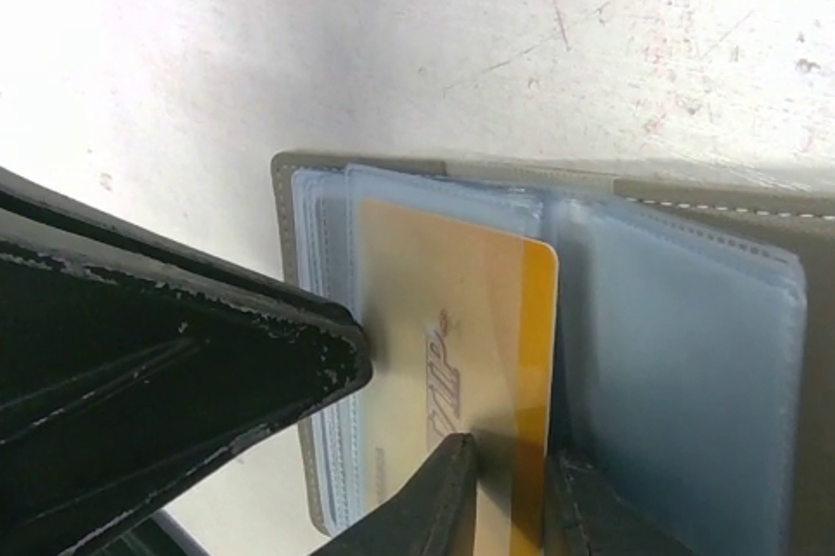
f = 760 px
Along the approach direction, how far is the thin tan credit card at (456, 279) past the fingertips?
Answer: About 2.1 centimeters
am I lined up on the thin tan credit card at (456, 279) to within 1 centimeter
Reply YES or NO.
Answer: NO
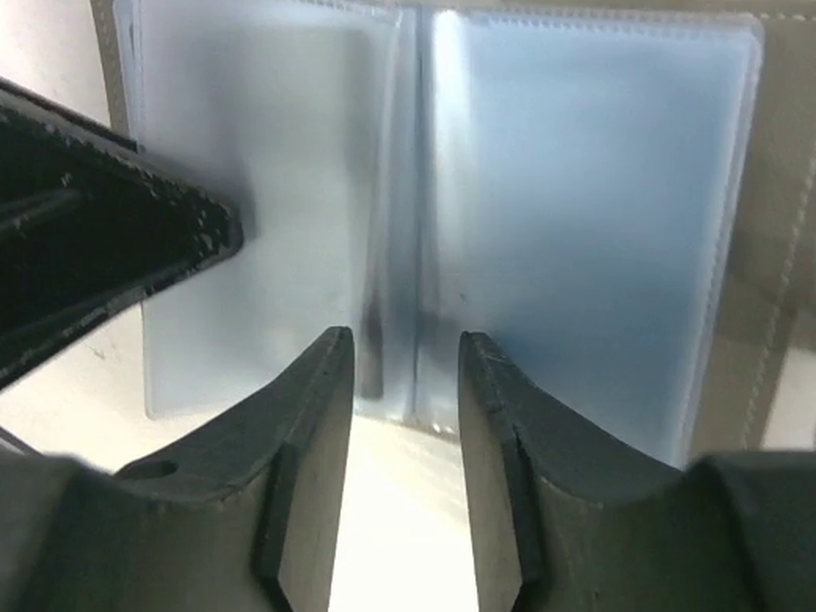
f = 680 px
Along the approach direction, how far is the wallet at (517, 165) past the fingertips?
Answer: About 1.8 centimeters
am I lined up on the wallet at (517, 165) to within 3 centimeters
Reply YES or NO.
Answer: NO
